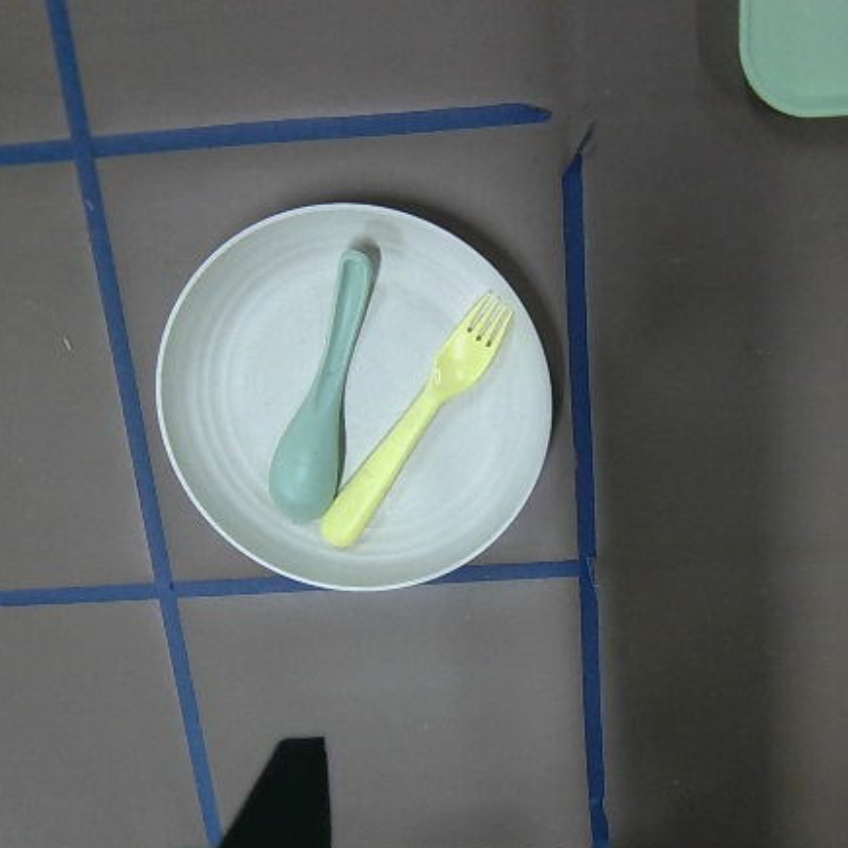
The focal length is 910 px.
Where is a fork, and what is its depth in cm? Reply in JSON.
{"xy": [472, 346], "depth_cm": 45.7}
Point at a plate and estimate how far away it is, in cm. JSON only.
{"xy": [252, 316], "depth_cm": 46.3}
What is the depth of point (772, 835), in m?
0.552
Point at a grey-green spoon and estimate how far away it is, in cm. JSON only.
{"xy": [307, 462], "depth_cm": 47.2}
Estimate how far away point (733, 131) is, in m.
0.434
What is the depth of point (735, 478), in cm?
48.7
